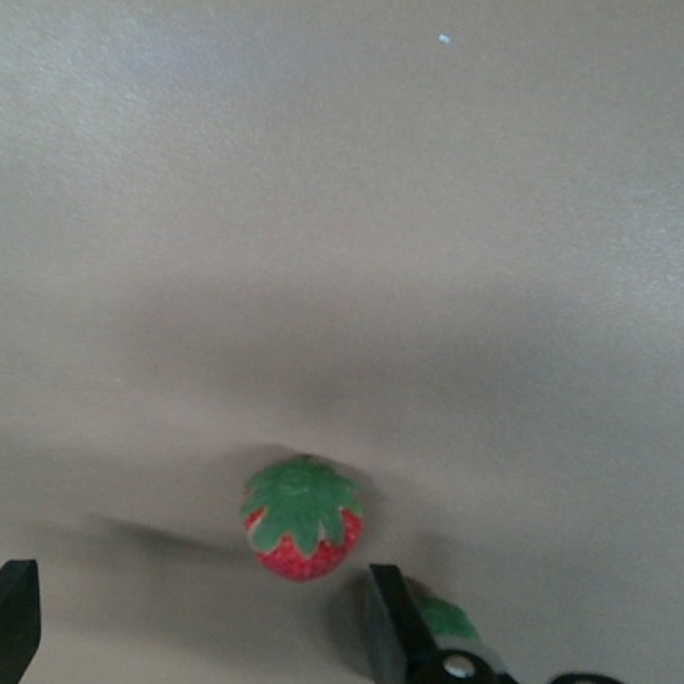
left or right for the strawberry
right
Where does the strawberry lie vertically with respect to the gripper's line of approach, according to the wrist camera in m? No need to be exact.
0.02 m up
